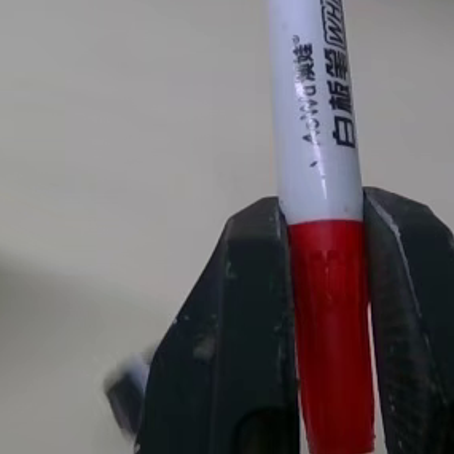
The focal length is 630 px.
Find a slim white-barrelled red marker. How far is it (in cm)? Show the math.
Position in the image: (313, 107)
Edges: (274, 113), (352, 106)
Size in the image = √((352 - 274)² + (113 - 106)²) = 78 px
True size ≈ 1.3 cm
Depth = focal length × true size / size in the image = 630 × 1.3 / 78 = 10.5 cm
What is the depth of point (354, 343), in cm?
8.9
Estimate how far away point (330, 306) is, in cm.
8.9
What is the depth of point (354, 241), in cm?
9.2
